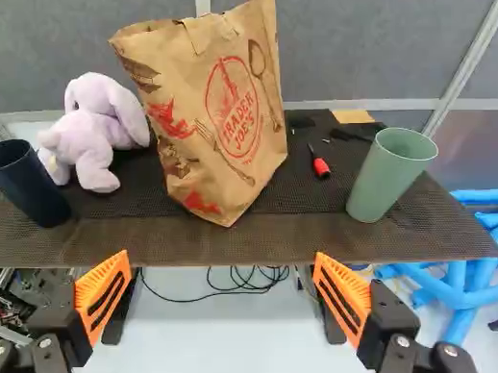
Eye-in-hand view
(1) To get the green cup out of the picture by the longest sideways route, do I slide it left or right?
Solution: left
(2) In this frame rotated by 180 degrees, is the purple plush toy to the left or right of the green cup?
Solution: right
